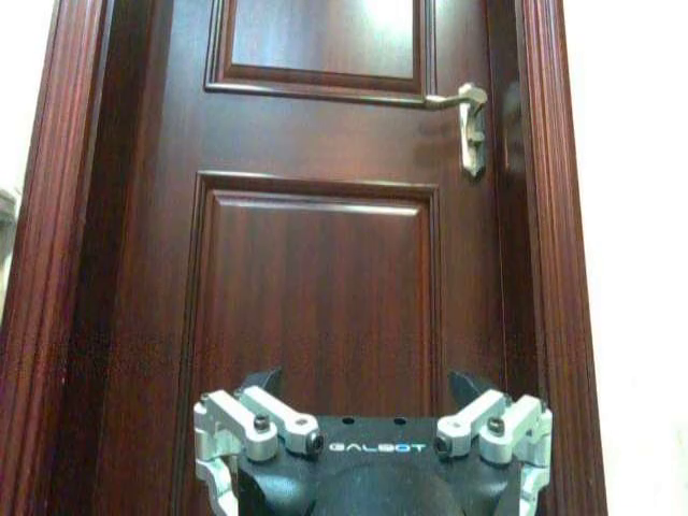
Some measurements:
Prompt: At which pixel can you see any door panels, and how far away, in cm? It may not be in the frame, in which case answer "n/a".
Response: (323, 280), 62.8 centimeters

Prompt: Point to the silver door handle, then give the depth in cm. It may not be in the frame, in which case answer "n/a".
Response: (464, 119), 68.2 centimeters

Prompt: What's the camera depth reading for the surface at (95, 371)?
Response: About 53.4 centimeters.

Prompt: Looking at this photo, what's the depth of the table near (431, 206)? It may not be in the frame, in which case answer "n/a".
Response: n/a

